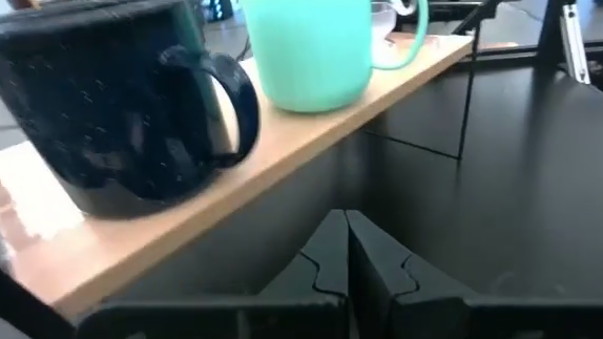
The depth of the point at [360, 54] is 8.6 inches.
A straight line from the point at [247, 278] to the dark mug located at [114, 114] would be 8.2 inches long.
The distance of the point at [285, 238] from the point at [324, 163] is about 5.3 inches.
